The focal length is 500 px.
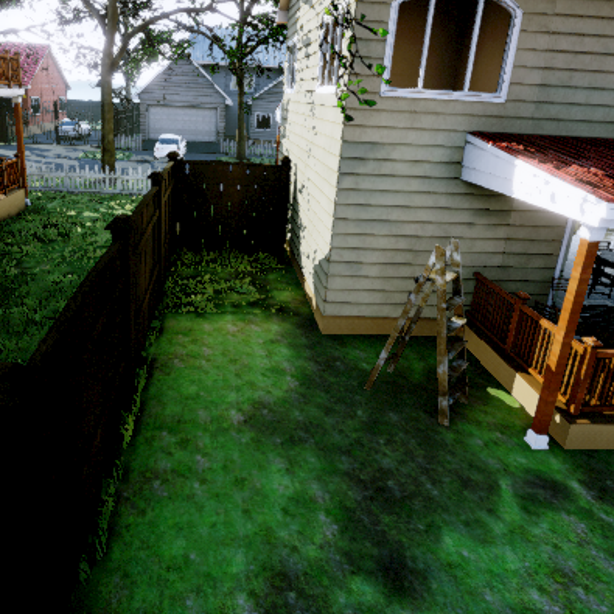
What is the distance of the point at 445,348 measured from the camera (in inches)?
263

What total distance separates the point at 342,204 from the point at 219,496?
483 centimetres

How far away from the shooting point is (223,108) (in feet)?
110

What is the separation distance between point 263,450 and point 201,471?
2.63ft

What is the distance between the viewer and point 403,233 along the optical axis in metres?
8.52

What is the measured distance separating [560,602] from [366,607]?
1698 millimetres

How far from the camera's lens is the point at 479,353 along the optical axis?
8743 mm

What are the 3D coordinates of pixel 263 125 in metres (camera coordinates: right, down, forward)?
(-3.61, -15.00, 39.14)

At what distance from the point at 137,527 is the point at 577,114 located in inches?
336

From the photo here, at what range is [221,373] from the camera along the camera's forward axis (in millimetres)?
7493

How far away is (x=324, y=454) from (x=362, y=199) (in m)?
4.08

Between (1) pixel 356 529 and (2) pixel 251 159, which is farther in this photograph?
(2) pixel 251 159

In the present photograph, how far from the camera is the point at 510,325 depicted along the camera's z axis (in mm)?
8030

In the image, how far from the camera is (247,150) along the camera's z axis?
33.2 m

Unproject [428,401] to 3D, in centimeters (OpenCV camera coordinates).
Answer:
(166, 128, 746)

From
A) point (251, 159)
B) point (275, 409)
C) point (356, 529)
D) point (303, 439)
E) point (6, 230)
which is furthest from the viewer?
point (251, 159)

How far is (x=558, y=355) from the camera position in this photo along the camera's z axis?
20.7 ft

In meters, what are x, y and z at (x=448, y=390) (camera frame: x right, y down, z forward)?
(1.77, 1.03, 6.83)

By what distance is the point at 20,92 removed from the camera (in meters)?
14.0

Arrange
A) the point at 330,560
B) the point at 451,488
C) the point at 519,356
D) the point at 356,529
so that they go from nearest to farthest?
1. the point at 330,560
2. the point at 356,529
3. the point at 451,488
4. the point at 519,356

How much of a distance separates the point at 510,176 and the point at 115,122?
33.0m

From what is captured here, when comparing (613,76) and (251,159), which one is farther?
(251,159)

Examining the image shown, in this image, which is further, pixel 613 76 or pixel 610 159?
pixel 613 76
